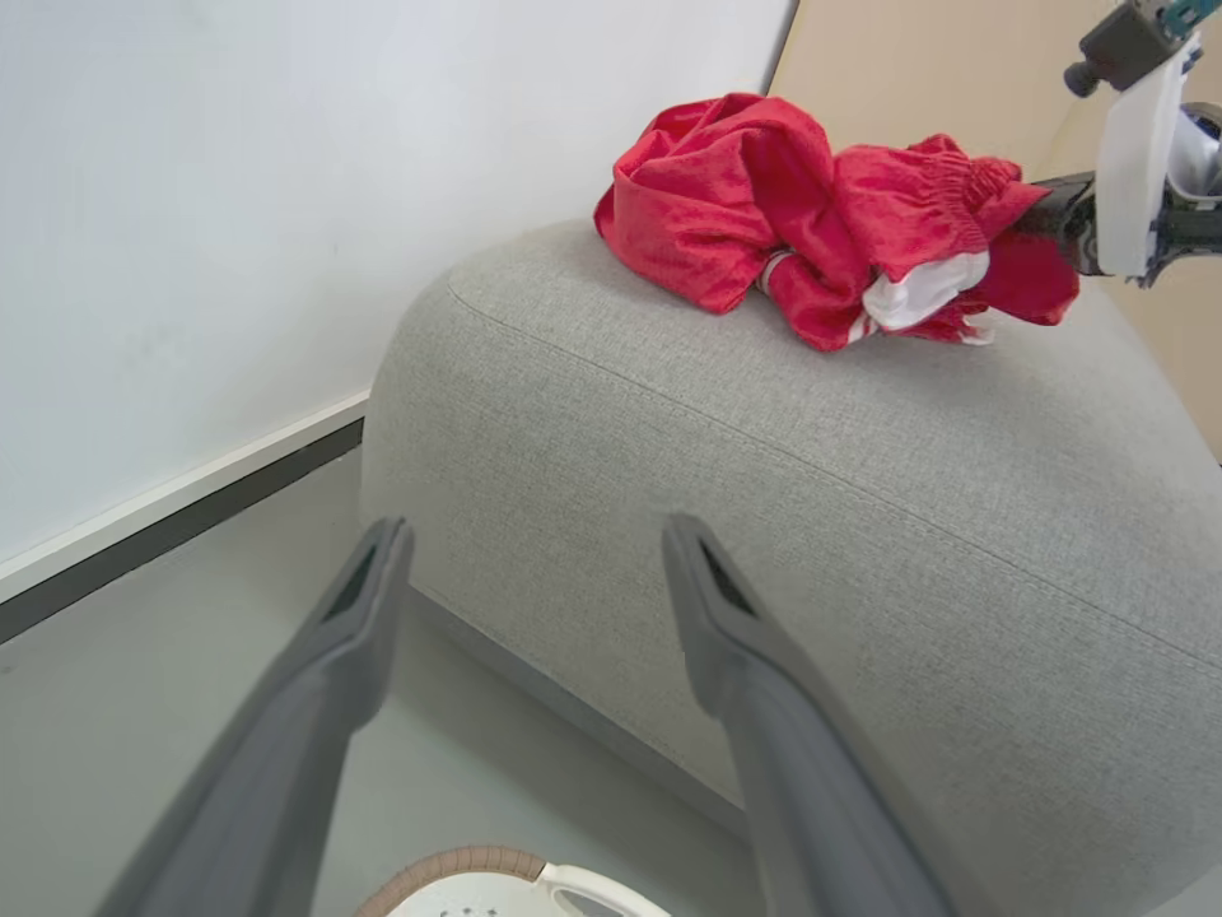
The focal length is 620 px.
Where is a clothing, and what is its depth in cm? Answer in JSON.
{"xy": [863, 231], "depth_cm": 32.8}
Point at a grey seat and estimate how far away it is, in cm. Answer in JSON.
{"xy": [965, 501], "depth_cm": 29.6}
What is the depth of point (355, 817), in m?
0.442
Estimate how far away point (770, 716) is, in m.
0.071
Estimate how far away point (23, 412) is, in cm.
42.7
